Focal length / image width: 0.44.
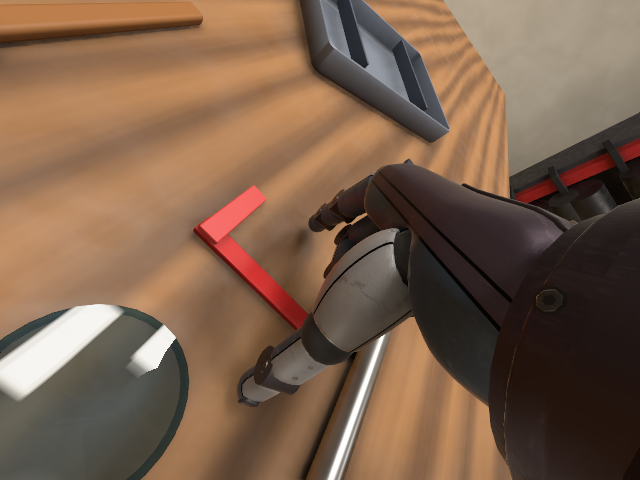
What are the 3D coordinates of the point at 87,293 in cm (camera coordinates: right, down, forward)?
(-8.9, 2.1, 11.3)

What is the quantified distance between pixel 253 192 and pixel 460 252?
0.138 metres

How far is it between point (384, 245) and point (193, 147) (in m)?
0.138

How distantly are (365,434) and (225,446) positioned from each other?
0.082 metres

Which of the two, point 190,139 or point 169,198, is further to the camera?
point 190,139

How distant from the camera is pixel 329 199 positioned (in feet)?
0.744

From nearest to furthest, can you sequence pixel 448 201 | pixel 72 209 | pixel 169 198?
pixel 448 201, pixel 72 209, pixel 169 198

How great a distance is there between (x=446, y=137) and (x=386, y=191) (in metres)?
0.447

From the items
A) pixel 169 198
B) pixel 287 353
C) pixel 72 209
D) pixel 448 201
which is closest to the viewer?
pixel 448 201

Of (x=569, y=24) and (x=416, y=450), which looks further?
(x=569, y=24)

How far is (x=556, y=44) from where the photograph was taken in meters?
3.000

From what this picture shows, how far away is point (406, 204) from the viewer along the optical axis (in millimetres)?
85

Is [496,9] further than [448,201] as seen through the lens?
Yes

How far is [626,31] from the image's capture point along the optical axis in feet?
9.035

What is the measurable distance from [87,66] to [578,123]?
14.801 feet

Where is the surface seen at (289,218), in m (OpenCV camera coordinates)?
(-0.020, -0.014, 0.193)

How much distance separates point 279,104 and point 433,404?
0.833 feet

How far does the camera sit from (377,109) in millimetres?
343

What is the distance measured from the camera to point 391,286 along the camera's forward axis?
0.075m

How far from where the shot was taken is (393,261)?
0.248 ft

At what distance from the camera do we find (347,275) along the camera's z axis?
8.1 cm

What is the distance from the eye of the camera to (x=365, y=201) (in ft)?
0.354

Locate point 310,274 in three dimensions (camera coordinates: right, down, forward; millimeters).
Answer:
(-6, 22, 186)
